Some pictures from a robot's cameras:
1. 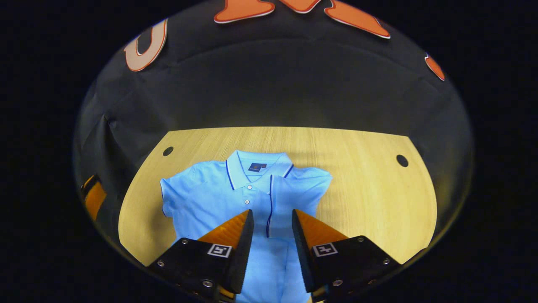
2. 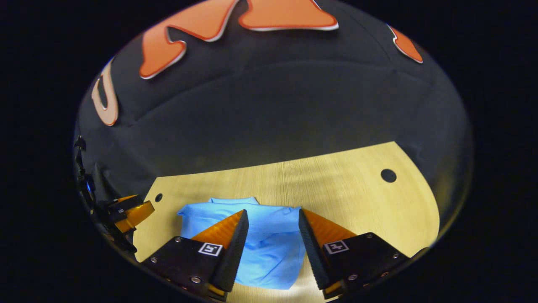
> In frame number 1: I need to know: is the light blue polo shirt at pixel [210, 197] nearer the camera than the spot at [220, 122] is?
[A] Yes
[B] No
[A]
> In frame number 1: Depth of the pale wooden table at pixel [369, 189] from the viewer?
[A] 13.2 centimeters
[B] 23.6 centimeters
[B]
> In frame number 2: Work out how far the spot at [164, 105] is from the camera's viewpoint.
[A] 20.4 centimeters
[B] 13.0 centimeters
[A]
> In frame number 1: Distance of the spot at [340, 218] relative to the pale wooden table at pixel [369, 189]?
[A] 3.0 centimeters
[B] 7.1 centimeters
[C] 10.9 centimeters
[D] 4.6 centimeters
[C]
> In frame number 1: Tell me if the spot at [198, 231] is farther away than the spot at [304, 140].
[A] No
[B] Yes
[A]
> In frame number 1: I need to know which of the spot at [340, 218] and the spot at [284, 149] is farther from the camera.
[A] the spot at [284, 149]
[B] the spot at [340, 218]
[A]
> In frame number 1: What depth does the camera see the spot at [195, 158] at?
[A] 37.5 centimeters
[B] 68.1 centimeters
[A]
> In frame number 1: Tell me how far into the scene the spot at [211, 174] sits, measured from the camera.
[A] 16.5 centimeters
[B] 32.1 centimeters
[B]
